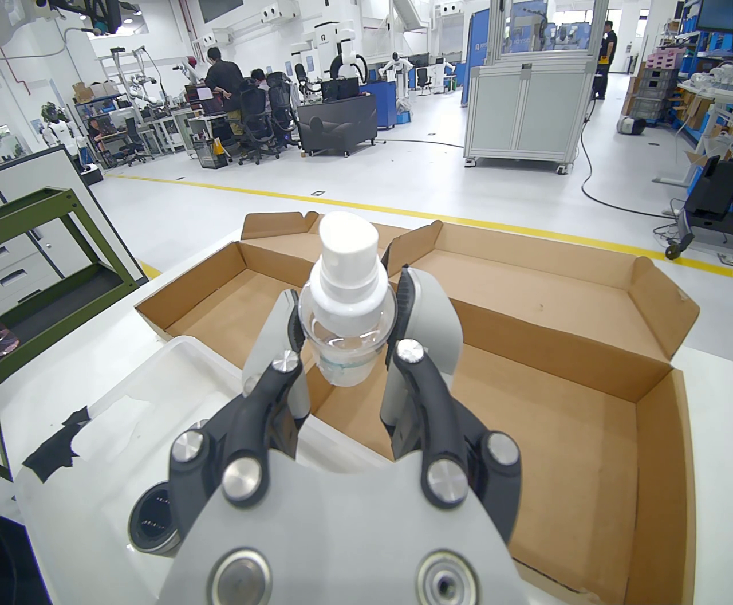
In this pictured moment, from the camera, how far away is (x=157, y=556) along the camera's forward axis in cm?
23.4

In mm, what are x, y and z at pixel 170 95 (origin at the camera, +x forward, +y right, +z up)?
(4375, -3201, 3349)

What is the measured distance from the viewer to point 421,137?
3639mm

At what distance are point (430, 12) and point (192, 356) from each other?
6.631 meters

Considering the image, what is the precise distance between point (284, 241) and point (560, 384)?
1.632ft

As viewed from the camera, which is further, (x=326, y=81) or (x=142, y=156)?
(x=142, y=156)

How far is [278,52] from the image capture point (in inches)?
189.96

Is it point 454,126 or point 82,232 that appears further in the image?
point 454,126

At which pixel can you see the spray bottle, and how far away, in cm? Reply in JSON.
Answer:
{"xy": [345, 274], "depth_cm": 8.3}

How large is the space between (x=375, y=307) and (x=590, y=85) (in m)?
2.647

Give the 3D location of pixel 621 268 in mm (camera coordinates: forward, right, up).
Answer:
(384, 391, 37)

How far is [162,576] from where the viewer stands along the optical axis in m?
0.222

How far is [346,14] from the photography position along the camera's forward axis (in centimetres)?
407.0

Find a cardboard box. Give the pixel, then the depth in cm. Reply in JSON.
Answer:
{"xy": [572, 413], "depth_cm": 27.5}

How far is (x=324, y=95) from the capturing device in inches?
129.31

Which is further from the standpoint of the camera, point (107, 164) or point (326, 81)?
point (107, 164)

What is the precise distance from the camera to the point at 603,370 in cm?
27.2

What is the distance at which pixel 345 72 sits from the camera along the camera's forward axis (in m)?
3.103

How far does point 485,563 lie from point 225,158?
16.027 ft
